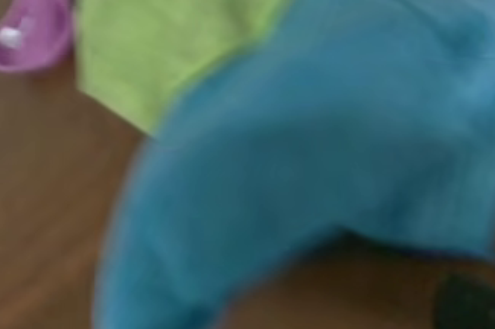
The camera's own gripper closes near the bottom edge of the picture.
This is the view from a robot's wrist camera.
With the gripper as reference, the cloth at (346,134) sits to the right.
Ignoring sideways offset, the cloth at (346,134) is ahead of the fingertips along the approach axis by 11 centimetres.
